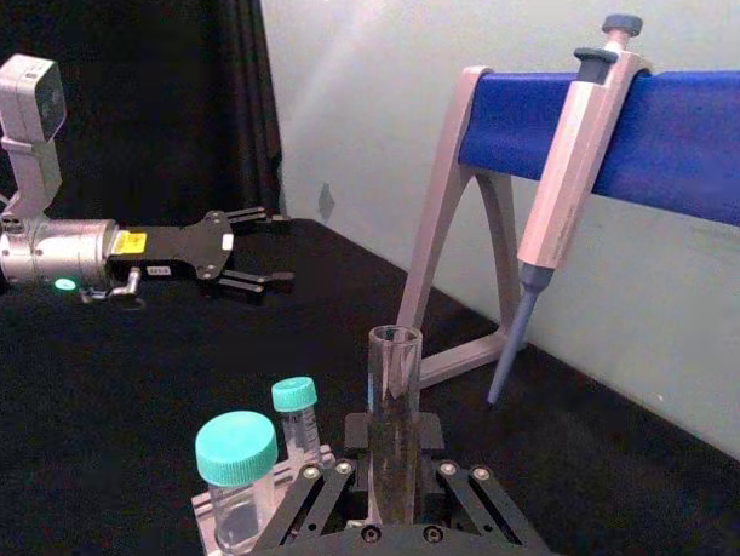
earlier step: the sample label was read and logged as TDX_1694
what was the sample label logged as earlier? TDX_1694
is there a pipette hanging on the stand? yes, there is
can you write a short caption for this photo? a lab robot setup on a black surface with plastic and glass containers and a second robot arm nearby.
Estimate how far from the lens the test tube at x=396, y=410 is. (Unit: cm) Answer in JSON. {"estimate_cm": 14.3}
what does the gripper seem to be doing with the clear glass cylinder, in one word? holding
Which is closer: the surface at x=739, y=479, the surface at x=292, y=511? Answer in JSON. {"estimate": "surface at x=292, y=511"}
